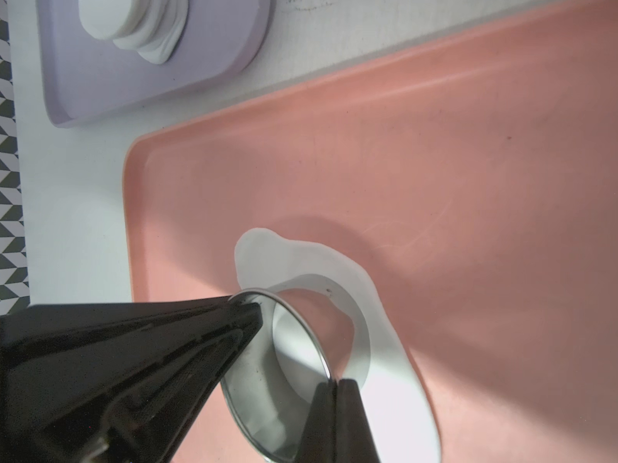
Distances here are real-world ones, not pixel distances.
**Question:** I'm wondering how far the spot at pixel x=602, y=107 is from the spot at pixel x=39, y=177. Round it.
**Answer:** 53 centimetres

**Question:** How far is the spot at pixel x=355, y=143 from me, looking through this camera? Round it.
**Answer:** 13 centimetres

**Question:** I'd like the distance from the camera to the spot at pixel x=36, y=274. Round it.
**Answer:** 40 centimetres

**Question:** What's nearer the camera in this picture, the spot at pixel x=304, y=366 or the spot at pixel x=602, y=107?
**Answer:** The spot at pixel x=602, y=107

**Question:** Compare the depth of the spot at pixel x=174, y=315 and the spot at pixel x=39, y=177; which is closer to the camera?
**Answer:** The spot at pixel x=174, y=315

